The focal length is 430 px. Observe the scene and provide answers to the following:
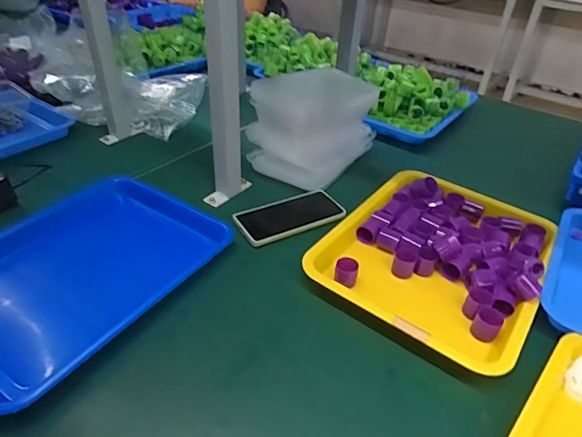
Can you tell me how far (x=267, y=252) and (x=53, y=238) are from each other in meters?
0.282

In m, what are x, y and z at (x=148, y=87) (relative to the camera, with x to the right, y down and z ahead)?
(-0.310, -0.284, 0.938)

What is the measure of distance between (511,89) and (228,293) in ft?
8.534

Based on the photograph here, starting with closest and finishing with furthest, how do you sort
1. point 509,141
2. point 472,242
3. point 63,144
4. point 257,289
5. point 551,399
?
point 551,399 < point 257,289 < point 472,242 < point 63,144 < point 509,141

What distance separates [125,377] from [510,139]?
846 millimetres

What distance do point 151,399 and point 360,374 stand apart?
21.4 cm

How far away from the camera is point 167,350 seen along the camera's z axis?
0.462 metres

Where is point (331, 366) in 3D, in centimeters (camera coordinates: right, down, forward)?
(4.3, 16.0, 46.8)

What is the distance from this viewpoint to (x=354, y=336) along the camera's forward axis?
19.60 inches

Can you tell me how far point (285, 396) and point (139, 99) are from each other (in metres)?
0.675

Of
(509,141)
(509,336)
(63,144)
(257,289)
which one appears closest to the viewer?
(509,336)

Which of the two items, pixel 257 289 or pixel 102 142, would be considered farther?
pixel 102 142

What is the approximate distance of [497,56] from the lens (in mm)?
2519

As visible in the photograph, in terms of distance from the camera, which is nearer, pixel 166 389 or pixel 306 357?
pixel 166 389

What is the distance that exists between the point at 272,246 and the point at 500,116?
0.609 m

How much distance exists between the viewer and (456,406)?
426mm

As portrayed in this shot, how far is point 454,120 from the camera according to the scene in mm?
894

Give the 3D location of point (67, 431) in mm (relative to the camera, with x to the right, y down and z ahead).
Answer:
(-204, 195, 396)

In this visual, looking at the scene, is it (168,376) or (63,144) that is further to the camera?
(63,144)

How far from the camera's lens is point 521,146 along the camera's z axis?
901 mm

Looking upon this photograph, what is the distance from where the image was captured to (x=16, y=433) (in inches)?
15.15

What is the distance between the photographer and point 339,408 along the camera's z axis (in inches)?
16.85

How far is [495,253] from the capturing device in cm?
58.3
